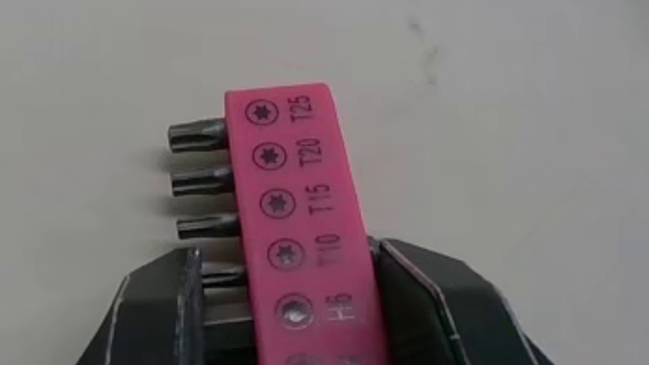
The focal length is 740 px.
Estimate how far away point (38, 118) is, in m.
0.113
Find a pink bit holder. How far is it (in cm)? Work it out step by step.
Location: (290, 161)
Opposite edges: (244, 263), (368, 247)
Apparent size = sqrt((368 - 244)^2 + (263 - 247)^2) = 125 px
Actual size ≈ 1.6 cm
Depth = focal length * actual size / apparent size = 740 * 1.6 / 125 = 9.5 cm
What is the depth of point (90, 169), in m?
0.106
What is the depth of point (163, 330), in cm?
7.2
